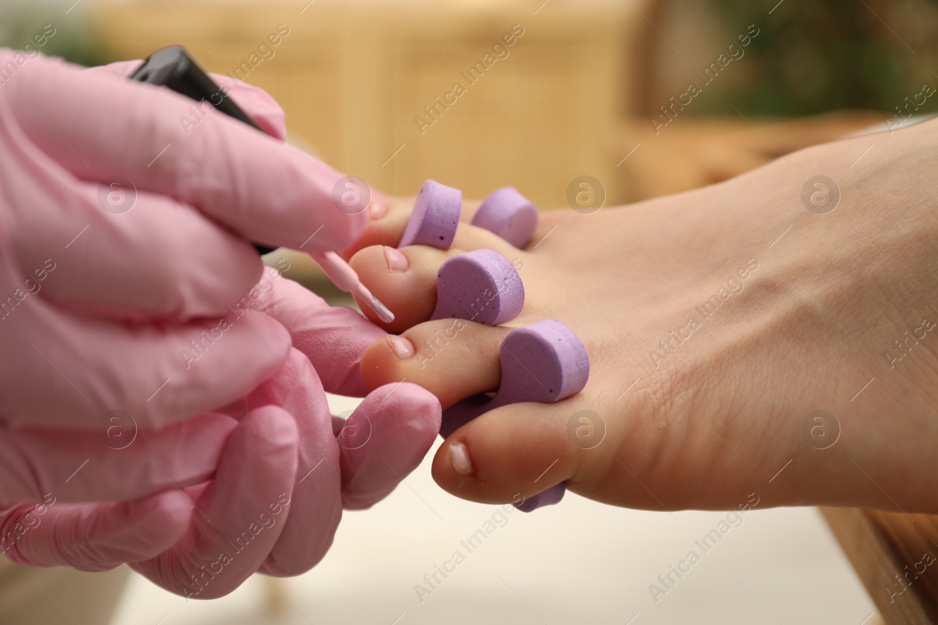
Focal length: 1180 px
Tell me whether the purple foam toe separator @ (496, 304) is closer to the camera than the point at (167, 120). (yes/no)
No.
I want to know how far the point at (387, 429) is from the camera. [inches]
8.7 inches.
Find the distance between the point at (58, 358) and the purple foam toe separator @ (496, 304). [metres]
0.088 metres.
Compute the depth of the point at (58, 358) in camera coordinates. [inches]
7.7 inches.
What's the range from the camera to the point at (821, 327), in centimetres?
25.1 centimetres.
